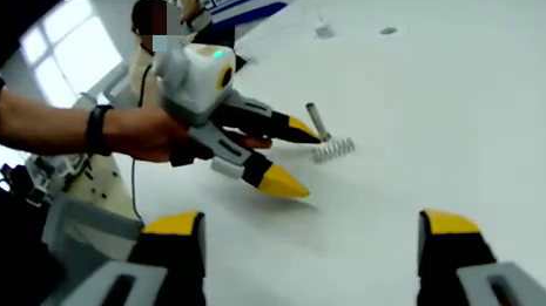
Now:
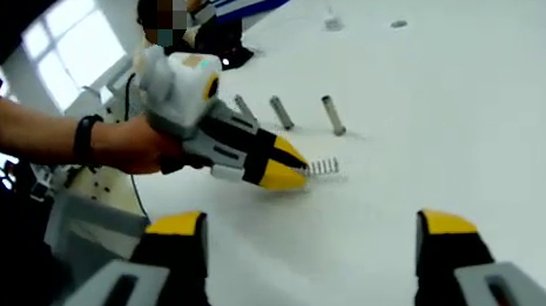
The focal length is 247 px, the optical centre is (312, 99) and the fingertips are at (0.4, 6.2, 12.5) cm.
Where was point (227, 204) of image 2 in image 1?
[224, 206]
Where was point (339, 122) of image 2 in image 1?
[324, 128]
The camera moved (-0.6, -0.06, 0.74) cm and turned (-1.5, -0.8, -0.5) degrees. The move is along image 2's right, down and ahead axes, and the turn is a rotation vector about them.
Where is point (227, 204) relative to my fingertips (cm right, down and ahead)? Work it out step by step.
Same point in image 1: (224, 206)
Lens distortion: too large to triangulate
Estimated depth ≈ 28.3 cm
Right of the camera ≈ -11.0 cm
Down from the camera ≈ 13.5 cm
Offset = (right, down, depth) − fingertips = (-11.0, 13.5, 28.3) − (0.4, 6.2, 12.5) = (-11.4, 7.3, 15.8) cm
Between the fingers? no
